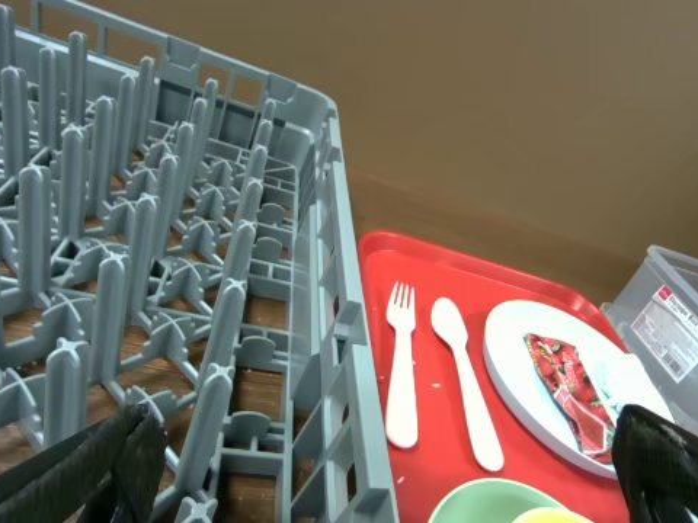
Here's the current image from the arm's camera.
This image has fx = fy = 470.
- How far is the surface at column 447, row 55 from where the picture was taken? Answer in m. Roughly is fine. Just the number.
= 0.54
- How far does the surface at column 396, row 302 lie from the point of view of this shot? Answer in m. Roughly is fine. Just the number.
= 0.40
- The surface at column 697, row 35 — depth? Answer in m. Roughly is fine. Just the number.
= 0.54
